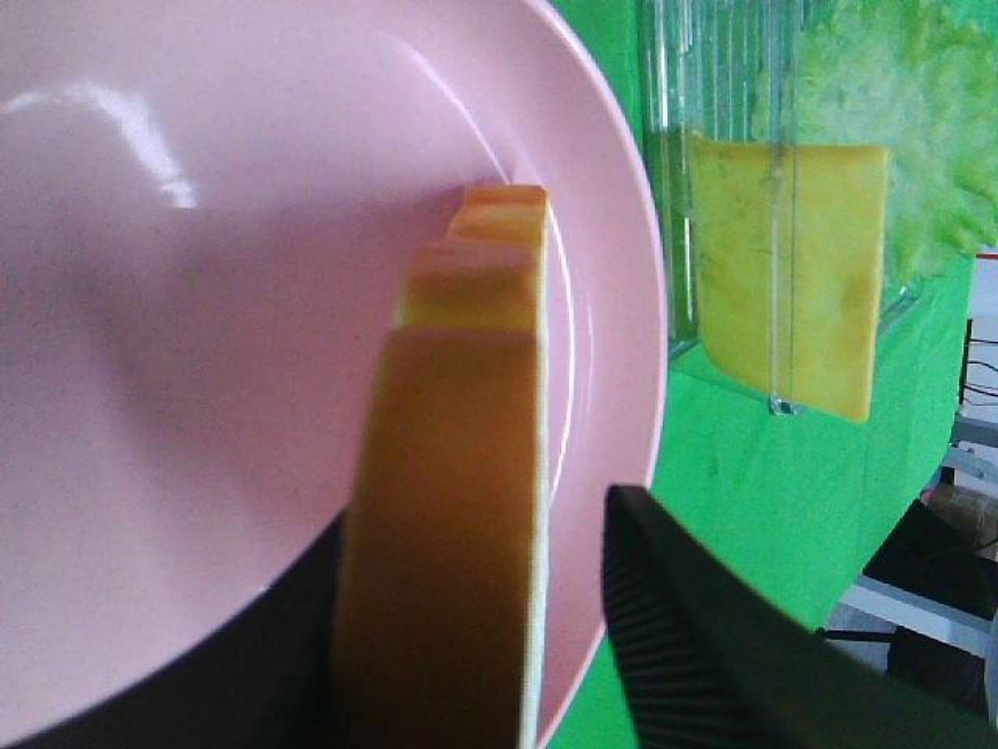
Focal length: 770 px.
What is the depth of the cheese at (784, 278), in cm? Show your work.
Real size ≈ 7.3 cm
Opposite edges: (779, 393), (790, 156)
Size in the image = sqrt((790 - 779)^2 + (393 - 156)^2) = 237 px
Depth = focal length * real size / size in the image = 770 * 7.3 / 237 = 23.7 cm
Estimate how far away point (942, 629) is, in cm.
153.5
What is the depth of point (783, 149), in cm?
21.4
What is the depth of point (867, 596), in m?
1.643
